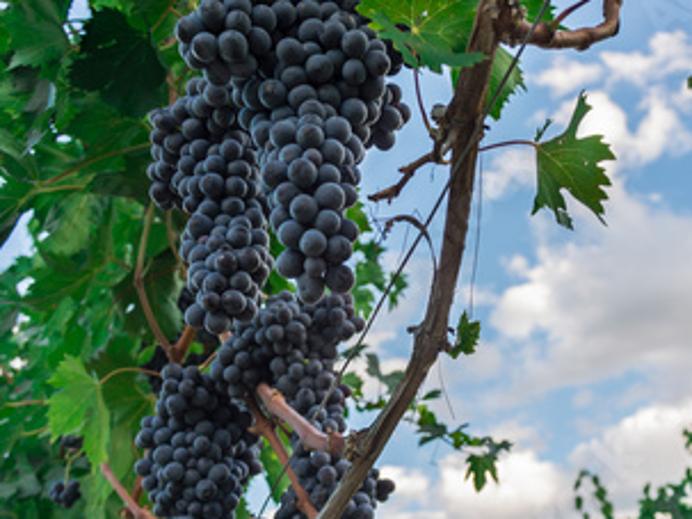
From the lens, the grape cluster at (286, 117) is about 0.552 m away.
The real-world length of the green leaf at (572, 170) comes to approximately 0.069 m.
The segment joining the green leaf at (572, 170) and the grape cluster at (286, 117) has a length of 0.154 m.
